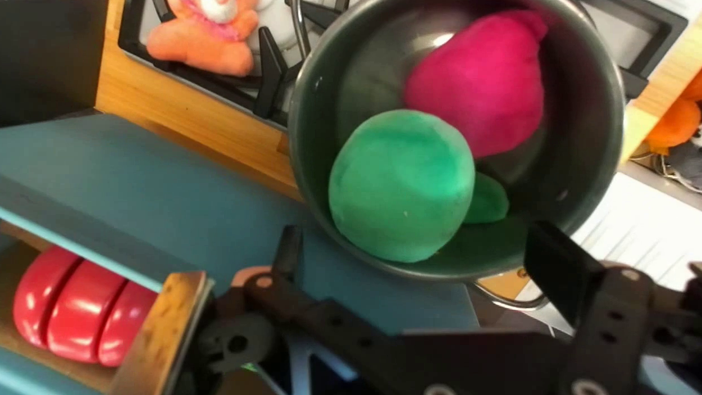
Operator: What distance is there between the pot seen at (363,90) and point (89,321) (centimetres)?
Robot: 16.9 centimeters.
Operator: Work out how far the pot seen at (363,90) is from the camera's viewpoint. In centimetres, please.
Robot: 23.2 centimeters.
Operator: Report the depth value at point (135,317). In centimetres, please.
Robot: 16.3 centimeters.
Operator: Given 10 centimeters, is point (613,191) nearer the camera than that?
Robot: No.
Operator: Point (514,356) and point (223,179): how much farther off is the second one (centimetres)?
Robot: 14.4 centimeters.
